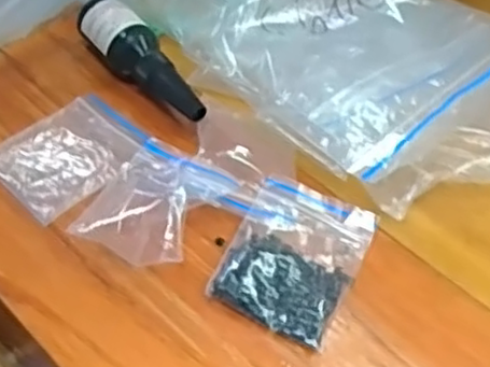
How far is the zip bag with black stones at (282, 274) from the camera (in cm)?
29.6
